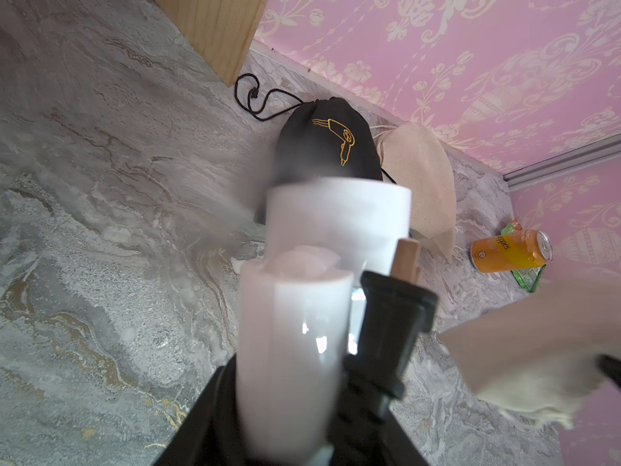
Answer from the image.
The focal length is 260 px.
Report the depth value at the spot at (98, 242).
24.0 cm.
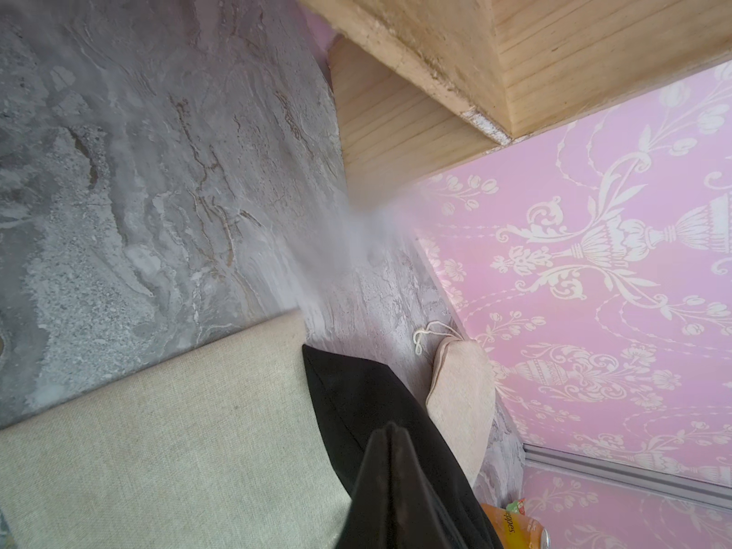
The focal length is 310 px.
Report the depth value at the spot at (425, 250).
56.4 cm.
